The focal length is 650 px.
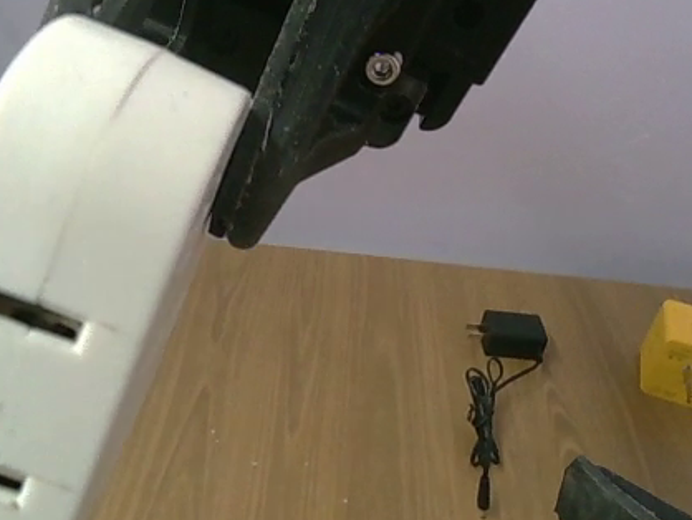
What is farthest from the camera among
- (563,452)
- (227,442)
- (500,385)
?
(500,385)

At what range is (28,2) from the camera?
1.940 ft

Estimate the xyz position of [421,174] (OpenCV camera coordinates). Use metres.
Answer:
(0.077, -0.088, 0.688)

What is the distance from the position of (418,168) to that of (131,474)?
1.369ft

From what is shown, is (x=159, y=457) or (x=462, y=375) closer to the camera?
(x=159, y=457)

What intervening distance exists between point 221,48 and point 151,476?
0.354 m

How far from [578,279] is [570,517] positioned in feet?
2.053

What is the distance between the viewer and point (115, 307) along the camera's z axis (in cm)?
4.5

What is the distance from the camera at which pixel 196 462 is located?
0.433m

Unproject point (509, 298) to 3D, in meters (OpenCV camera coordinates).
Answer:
(0.157, 0.038, 0.640)

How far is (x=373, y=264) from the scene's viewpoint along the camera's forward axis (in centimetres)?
66.2

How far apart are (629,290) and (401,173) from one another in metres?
0.260

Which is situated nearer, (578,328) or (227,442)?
(227,442)

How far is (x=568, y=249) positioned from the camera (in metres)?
0.736

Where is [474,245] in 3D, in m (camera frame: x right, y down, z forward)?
(0.141, -0.015, 0.734)

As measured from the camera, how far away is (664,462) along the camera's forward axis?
0.489 m

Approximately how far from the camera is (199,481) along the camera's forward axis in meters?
0.422

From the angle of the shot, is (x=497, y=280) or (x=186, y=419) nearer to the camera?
(x=186, y=419)

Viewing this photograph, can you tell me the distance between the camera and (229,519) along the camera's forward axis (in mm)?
402

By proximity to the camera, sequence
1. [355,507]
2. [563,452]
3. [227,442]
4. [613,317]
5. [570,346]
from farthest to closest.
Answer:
[613,317], [570,346], [563,452], [227,442], [355,507]

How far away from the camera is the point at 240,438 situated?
0.456m

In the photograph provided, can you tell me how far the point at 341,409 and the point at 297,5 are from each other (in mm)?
440

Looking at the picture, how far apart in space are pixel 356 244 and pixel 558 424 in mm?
308
